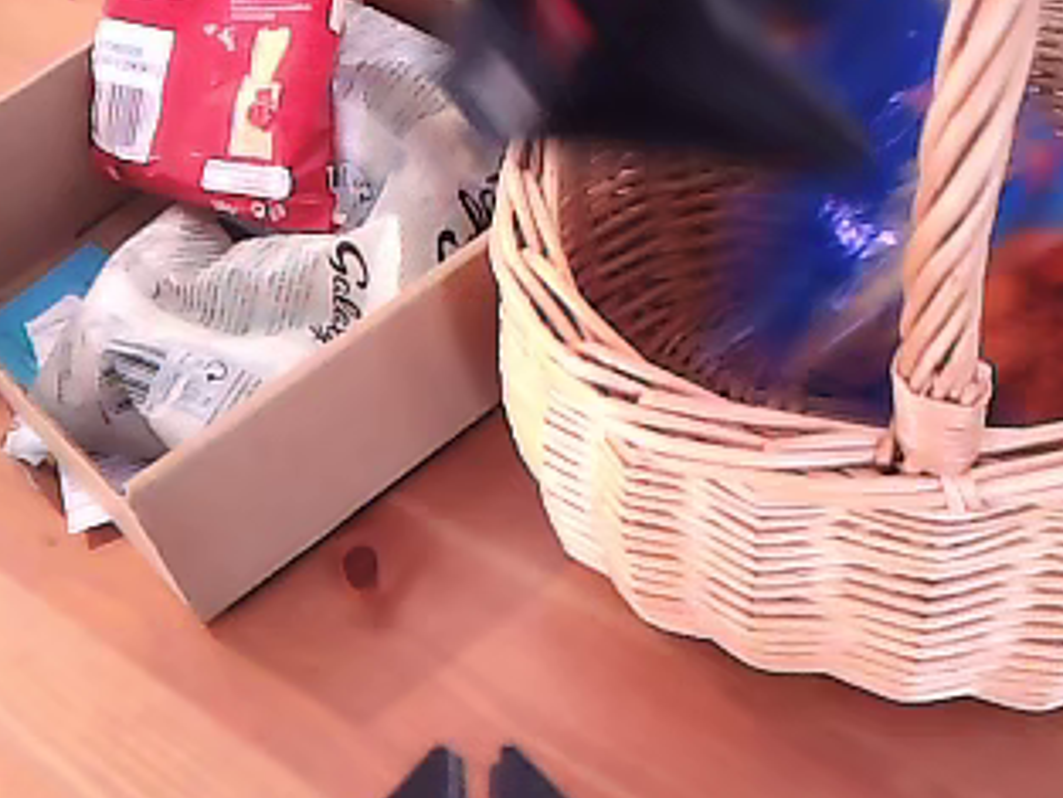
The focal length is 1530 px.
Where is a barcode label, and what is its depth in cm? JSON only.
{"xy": [130, 59], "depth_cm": 52.9}
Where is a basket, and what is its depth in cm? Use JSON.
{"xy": [939, 551], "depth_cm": 32.9}
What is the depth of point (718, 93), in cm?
29.5
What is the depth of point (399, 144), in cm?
52.8
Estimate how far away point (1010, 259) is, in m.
0.39
